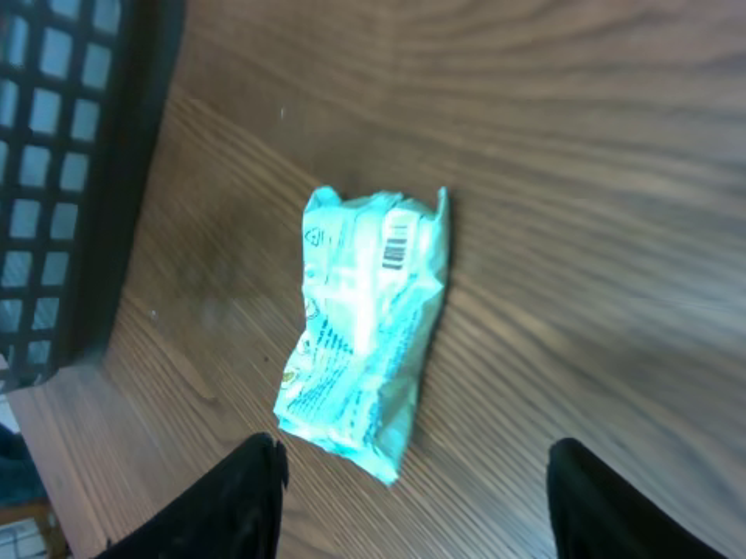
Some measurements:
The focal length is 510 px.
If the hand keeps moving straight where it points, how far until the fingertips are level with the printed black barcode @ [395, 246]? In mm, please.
125 mm
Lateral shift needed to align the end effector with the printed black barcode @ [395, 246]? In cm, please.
left: 1.4 cm
